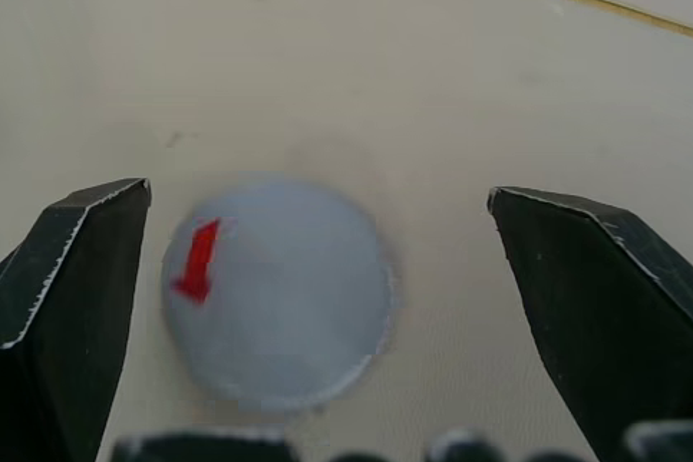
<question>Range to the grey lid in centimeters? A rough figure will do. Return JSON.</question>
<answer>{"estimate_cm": 13}</answer>
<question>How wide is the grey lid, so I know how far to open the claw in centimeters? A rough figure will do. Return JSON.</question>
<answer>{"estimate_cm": 5}</answer>
